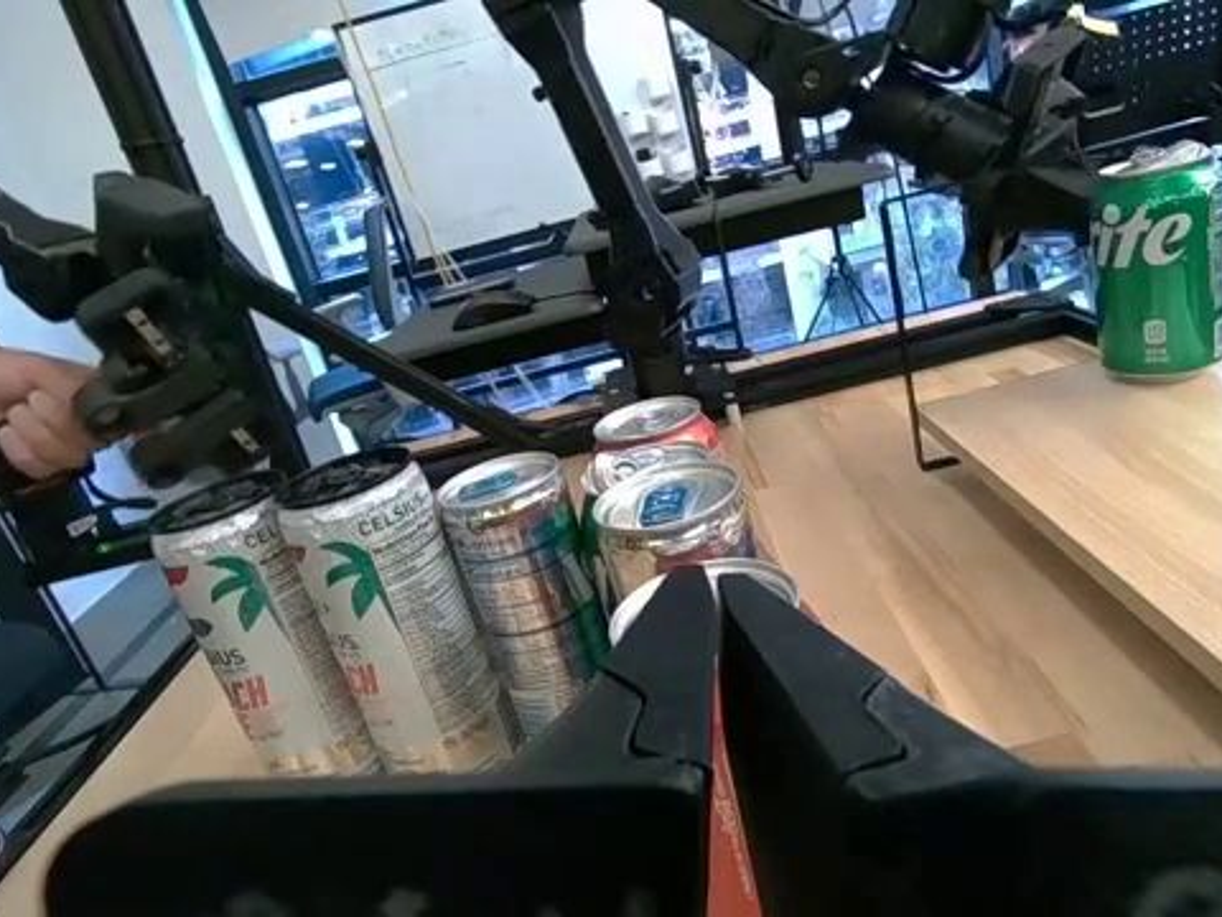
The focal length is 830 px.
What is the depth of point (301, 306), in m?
0.732
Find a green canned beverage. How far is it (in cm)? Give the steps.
Location: (1159, 255)
Edge pixels: (1156, 149), (1162, 378)
Size in pixels = √((1162 - 1156)² + (378 - 149)²) = 229 px
True size ≈ 12.8 cm
Distance from the camera = focal length × true size / size in pixels = 830 × 12.8 / 229 = 46.4 cm
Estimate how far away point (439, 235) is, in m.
3.510
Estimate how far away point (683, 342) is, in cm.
74.7
